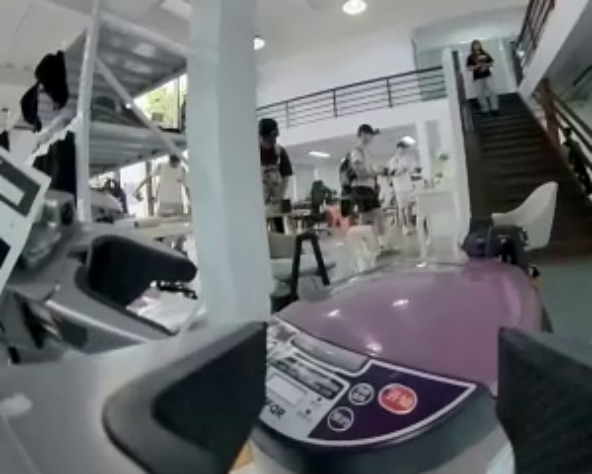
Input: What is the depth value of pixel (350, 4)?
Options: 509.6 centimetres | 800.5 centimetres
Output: 509.6 centimetres
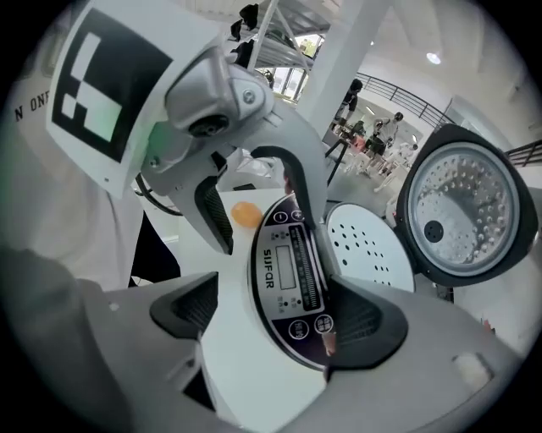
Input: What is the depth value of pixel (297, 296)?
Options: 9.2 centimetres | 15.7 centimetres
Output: 9.2 centimetres
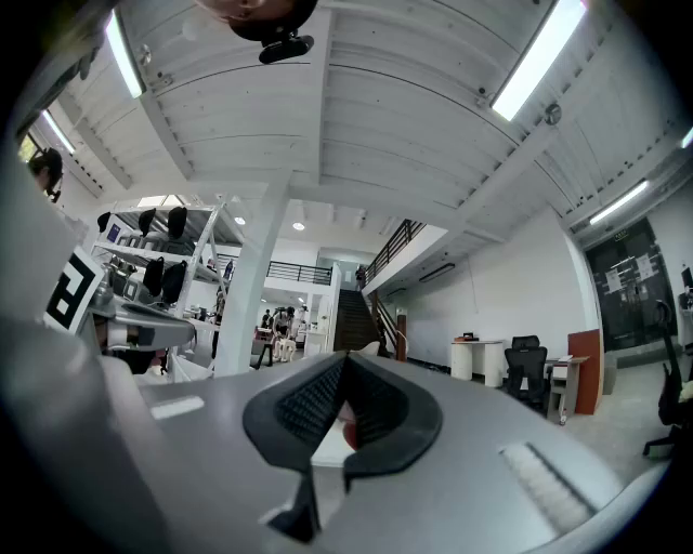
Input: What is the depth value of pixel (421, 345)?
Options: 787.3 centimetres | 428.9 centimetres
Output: 428.9 centimetres
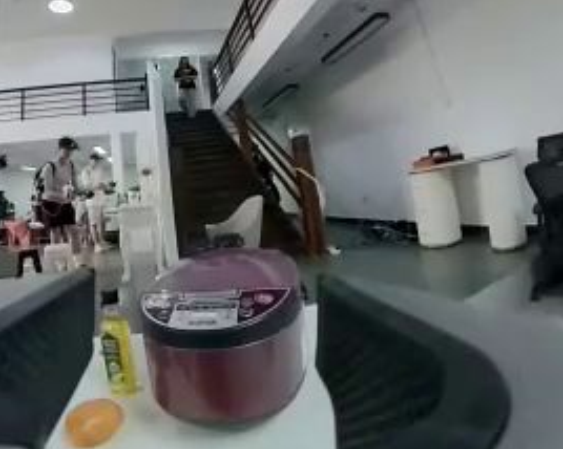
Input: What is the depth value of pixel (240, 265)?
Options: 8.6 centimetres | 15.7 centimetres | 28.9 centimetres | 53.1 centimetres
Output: 53.1 centimetres
